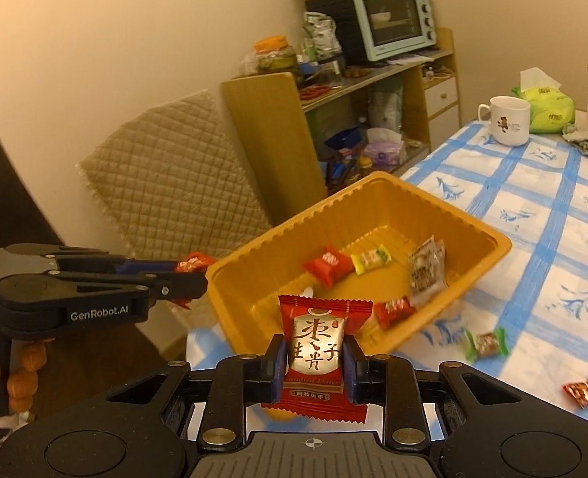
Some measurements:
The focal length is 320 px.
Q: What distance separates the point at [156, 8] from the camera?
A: 785 millimetres
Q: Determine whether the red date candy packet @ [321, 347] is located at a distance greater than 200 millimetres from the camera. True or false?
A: False
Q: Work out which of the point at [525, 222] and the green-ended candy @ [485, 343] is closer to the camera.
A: The green-ended candy @ [485, 343]
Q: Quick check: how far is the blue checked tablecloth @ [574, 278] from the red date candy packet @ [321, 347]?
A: 344 millimetres
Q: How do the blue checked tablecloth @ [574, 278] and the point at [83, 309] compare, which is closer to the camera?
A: The point at [83, 309]
